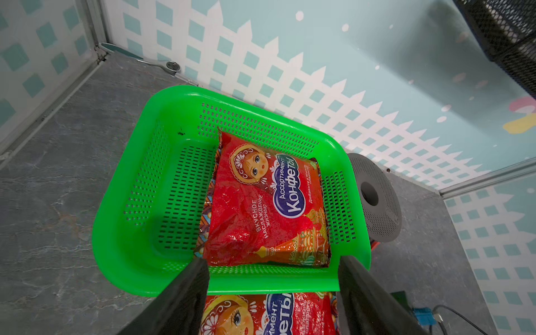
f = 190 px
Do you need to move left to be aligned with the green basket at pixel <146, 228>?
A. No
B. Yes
B.
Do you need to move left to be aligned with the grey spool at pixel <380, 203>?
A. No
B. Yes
A.
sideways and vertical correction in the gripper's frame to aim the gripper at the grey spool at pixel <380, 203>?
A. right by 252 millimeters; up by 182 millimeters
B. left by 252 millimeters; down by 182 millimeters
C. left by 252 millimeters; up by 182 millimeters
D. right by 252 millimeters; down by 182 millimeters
D.
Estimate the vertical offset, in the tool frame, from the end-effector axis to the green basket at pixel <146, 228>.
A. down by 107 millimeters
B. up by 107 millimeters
A.
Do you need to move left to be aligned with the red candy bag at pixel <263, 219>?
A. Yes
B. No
A.
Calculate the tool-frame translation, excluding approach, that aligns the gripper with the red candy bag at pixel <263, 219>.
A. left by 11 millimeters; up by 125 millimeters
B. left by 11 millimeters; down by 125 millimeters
B.
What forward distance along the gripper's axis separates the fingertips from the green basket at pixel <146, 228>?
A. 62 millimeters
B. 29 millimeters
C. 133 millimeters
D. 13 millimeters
C.
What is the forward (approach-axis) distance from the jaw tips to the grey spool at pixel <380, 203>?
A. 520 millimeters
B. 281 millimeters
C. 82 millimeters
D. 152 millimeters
B.
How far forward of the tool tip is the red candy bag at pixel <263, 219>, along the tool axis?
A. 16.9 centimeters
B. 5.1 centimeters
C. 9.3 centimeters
A.
